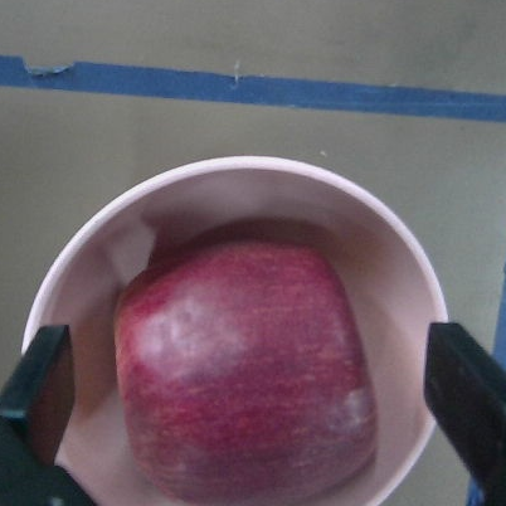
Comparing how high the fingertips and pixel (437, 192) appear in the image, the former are lower.
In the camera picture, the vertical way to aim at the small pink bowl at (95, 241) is up.
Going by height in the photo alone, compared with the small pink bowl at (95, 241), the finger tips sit lower.
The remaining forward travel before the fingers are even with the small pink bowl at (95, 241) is 17mm.
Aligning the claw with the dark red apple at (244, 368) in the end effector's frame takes 1mm to the left and 3mm down.
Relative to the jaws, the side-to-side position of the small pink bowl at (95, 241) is 44mm to the left.
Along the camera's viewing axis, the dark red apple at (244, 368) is 152mm out.
